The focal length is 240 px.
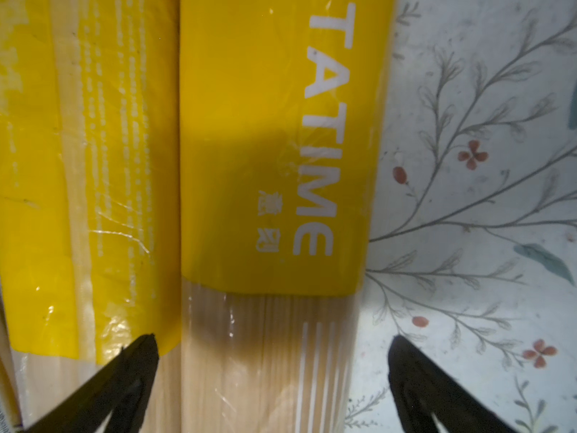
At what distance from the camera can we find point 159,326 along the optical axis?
4.07 inches

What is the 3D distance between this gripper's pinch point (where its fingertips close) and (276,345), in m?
0.005

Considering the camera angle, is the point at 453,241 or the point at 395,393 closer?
the point at 395,393

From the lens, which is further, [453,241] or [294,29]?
[453,241]

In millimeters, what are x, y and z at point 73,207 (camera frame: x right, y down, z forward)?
(-85, -3, 89)

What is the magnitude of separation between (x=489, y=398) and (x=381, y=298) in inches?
3.10

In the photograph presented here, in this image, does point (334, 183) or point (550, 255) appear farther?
point (550, 255)

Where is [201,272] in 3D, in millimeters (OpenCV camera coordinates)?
(-36, 21, 97)

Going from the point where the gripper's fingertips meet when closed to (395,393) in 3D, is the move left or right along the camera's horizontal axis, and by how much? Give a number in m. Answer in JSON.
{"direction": "right", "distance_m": 0.048}

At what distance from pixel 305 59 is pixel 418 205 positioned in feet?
0.266

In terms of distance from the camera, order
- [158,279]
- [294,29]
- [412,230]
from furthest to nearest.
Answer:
[412,230], [158,279], [294,29]

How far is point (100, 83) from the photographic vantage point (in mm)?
84

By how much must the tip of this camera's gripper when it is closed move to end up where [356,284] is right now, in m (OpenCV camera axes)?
(0.035, -0.022, 0.009)

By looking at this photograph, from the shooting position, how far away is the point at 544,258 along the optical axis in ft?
0.410

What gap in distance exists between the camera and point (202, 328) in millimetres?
101

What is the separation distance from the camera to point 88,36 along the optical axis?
0.081 m

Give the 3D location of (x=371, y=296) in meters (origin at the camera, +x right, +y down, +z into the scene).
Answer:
(0.042, 0.038, 0.127)

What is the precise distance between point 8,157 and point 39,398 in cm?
10.2

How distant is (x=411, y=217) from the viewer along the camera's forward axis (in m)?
0.121

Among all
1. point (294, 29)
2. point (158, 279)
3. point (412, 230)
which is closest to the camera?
point (294, 29)

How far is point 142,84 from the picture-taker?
0.087 m

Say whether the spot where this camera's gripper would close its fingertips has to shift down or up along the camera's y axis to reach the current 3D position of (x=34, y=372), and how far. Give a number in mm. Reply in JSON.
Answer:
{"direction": "down", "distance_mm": 18}

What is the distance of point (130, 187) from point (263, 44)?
2.78 inches

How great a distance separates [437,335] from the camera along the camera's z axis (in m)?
0.131

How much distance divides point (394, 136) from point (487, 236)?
64mm

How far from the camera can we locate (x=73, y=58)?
0.268ft

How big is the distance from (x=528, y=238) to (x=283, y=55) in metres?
0.137
